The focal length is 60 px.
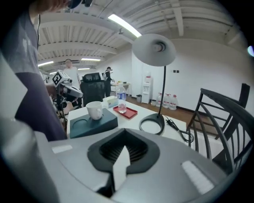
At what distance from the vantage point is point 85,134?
0.203 metres

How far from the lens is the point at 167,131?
26.7 centimetres

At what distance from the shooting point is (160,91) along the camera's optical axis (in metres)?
2.260

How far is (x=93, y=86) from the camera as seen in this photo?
39.63 inches

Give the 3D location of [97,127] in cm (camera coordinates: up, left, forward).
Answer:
(-13.0, 13.1, 24.1)

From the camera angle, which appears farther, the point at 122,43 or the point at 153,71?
the point at 122,43

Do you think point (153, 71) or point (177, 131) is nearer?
point (177, 131)

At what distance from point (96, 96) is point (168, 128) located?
1114mm

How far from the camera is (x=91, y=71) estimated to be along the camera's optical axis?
4.907 meters

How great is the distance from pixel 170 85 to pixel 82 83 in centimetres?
270.9

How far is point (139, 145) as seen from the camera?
0.223 feet

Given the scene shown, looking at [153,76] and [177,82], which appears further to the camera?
[153,76]

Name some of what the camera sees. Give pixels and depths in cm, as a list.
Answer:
- dark green holder (91, 122): 26.7 cm
- white cup (94, 110): 26.3 cm

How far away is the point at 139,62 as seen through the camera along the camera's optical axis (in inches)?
93.84

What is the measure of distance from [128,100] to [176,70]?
243.9cm

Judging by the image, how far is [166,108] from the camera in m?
2.011

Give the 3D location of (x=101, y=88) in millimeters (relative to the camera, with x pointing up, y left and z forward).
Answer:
(190, 445, 1046)

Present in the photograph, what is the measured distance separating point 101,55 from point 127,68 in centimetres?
258.1
